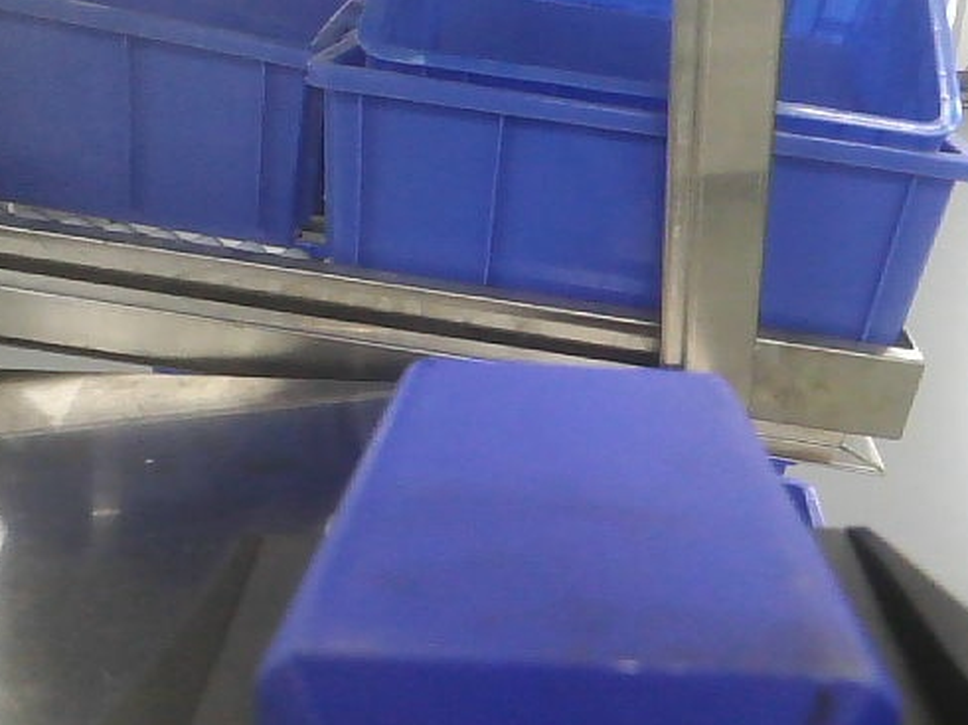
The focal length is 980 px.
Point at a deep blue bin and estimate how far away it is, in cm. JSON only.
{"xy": [569, 621], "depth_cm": 7.3}
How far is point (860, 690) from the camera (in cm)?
6.7
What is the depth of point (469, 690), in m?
0.068
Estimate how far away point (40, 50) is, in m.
0.727
